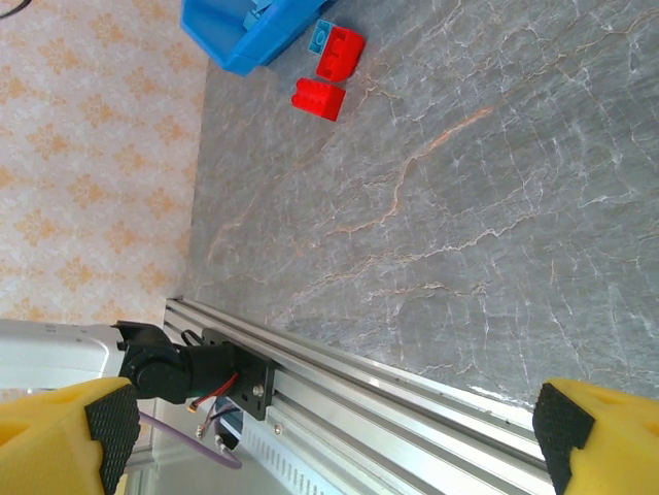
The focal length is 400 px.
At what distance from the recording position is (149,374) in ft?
1.387

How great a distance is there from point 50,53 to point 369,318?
0.693 metres

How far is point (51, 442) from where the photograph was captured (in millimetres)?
67

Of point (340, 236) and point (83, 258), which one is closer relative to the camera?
point (340, 236)

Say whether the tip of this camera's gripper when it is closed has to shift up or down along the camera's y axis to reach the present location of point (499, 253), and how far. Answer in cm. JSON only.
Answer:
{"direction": "up", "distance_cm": 2.9}

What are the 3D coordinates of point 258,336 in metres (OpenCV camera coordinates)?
(-0.091, 0.113, 0.491)

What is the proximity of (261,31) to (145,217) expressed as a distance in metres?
0.447

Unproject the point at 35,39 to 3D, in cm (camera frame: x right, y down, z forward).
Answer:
(-47.8, -32.7, 64.0)

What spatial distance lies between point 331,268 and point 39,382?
292 millimetres

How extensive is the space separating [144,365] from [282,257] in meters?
0.185

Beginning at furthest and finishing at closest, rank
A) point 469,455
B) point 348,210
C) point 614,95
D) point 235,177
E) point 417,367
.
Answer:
point 235,177
point 348,210
point 417,367
point 469,455
point 614,95

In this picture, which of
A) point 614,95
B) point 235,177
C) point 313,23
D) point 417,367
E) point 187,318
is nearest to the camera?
point 614,95

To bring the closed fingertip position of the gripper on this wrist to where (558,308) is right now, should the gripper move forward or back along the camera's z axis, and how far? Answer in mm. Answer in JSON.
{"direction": "forward", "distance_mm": 134}

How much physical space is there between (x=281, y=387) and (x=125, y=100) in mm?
596

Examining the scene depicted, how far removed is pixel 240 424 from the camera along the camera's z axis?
1.683 feet

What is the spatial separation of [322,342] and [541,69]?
28.7 centimetres

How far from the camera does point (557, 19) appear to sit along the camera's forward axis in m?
0.243

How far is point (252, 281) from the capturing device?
0.515m

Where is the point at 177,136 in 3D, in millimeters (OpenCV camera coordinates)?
(-305, -210, 783)

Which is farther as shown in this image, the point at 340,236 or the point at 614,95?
the point at 340,236

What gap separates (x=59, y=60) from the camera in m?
0.661

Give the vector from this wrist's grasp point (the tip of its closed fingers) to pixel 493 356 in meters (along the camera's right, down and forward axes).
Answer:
(0.101, 0.036, 0.162)

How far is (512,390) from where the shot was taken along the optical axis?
0.244 m

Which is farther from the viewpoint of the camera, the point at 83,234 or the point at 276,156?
the point at 83,234

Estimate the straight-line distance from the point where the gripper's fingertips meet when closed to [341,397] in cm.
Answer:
29.4

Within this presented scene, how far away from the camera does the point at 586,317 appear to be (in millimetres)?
216

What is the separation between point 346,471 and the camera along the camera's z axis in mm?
350
